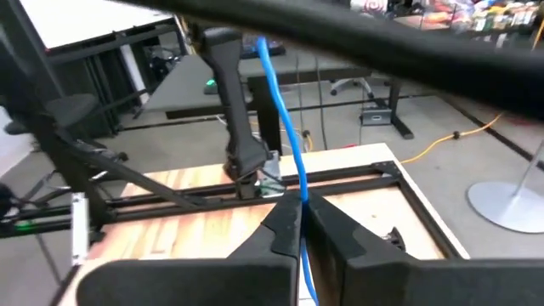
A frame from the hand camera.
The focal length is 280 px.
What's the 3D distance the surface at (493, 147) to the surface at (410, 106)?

82 centimetres

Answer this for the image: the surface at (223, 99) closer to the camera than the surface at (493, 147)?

yep

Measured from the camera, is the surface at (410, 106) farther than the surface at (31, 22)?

yep

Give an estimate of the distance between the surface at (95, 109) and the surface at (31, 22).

80 centimetres

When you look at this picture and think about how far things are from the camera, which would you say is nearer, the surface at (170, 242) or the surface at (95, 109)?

the surface at (170, 242)

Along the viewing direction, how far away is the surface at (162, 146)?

240 centimetres

